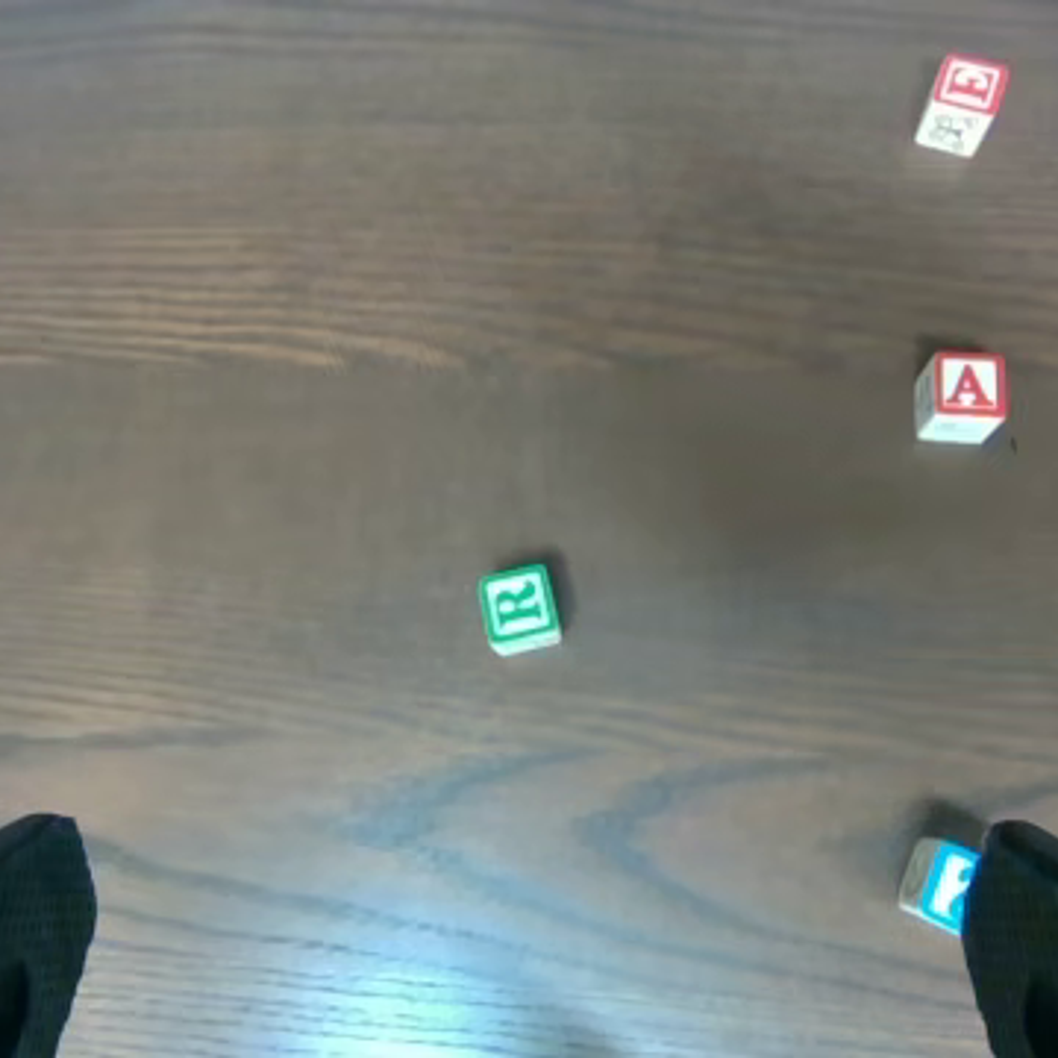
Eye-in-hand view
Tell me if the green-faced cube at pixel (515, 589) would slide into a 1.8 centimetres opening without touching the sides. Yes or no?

no

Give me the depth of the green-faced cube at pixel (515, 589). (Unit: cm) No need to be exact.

41

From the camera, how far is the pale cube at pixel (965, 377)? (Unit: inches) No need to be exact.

16

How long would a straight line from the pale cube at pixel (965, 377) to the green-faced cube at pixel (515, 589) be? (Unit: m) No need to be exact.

0.22

